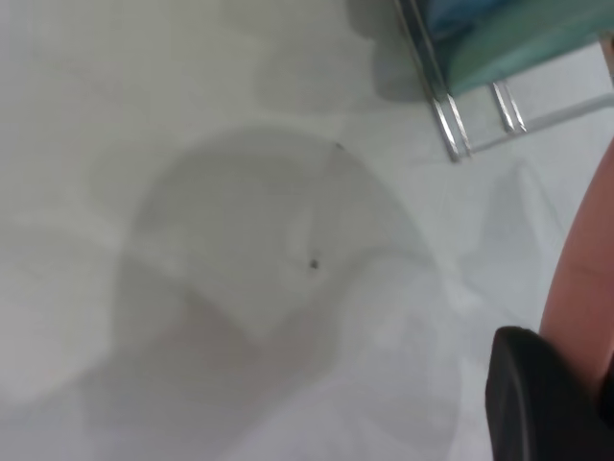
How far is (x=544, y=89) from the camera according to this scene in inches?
17.10

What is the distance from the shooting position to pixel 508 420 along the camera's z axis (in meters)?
0.113

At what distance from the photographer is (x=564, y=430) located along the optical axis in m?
0.089

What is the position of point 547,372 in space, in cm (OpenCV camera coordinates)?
(4.2, 2.4, 10.6)

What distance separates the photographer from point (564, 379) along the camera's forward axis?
10.3cm

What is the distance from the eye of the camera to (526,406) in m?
0.097

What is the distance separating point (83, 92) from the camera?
0.188 metres

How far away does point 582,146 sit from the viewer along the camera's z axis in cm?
43.4

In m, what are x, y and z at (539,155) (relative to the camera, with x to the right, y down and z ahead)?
(0.151, -0.055, 0.396)

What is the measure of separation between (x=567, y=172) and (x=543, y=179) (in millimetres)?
34

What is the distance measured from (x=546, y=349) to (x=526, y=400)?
19mm

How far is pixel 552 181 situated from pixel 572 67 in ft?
0.397

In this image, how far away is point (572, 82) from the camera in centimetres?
46.1

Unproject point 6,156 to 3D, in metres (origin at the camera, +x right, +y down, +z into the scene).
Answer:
(-0.088, -0.023, 0.171)

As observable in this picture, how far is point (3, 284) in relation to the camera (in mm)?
166

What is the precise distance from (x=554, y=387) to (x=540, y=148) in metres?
0.328
